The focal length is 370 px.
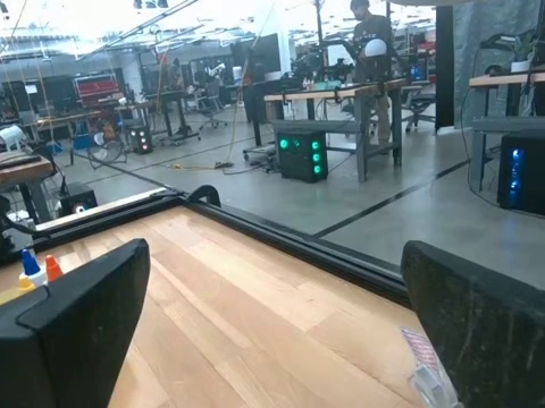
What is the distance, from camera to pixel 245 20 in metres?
4.67

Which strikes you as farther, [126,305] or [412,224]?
[412,224]

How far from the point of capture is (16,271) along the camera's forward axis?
22.82 inches

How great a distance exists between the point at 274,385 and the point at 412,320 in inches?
5.93

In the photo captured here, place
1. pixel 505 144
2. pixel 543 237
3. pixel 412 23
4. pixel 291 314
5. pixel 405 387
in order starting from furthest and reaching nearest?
pixel 412 23 > pixel 505 144 > pixel 543 237 > pixel 291 314 > pixel 405 387

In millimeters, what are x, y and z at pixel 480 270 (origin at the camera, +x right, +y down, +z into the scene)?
(47, 15, 88)

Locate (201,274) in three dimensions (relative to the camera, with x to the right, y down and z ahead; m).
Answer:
(-0.098, 0.097, 0.498)

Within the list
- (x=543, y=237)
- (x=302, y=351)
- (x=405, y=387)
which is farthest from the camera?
(x=543, y=237)

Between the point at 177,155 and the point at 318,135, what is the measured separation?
1917 mm

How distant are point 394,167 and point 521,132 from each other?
1170 mm

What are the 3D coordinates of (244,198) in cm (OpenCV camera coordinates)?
(-24.8, -4.4, 318.7)

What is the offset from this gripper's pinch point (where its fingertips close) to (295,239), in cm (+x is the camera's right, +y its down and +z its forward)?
(3.2, 3.2, 42.1)

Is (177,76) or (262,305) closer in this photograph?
(262,305)

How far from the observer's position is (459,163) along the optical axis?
11.180 ft

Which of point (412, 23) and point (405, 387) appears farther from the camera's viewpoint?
point (412, 23)

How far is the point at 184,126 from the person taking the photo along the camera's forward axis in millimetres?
4687

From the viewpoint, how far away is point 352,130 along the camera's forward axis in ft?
10.44

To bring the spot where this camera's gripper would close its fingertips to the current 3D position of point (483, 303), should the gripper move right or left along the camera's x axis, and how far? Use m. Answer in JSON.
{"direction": "right", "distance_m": 0.043}

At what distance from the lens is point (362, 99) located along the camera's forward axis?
3.05 metres

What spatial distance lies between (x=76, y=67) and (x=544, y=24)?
4.33m

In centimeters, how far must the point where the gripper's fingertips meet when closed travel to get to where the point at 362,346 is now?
26.5

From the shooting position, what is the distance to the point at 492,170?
10.347 ft

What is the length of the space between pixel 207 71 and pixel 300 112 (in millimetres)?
1523

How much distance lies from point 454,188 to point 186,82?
11.269 ft

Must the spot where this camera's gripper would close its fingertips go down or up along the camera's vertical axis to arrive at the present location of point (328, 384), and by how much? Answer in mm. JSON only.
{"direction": "down", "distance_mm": 127}

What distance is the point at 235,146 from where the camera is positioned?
14.603 feet

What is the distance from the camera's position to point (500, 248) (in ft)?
6.55
